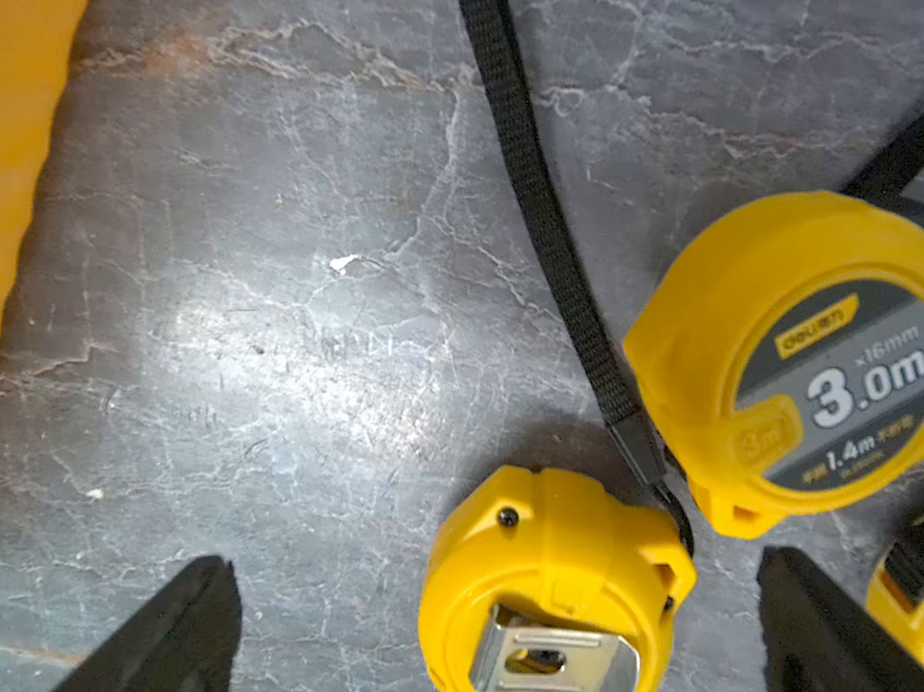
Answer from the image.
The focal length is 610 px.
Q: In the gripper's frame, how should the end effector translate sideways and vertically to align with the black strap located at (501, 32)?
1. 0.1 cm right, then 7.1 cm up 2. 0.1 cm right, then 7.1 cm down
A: 1
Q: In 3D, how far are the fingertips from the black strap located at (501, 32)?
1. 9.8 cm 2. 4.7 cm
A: 1
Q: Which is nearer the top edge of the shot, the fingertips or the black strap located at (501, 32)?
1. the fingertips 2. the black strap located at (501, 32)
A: 2
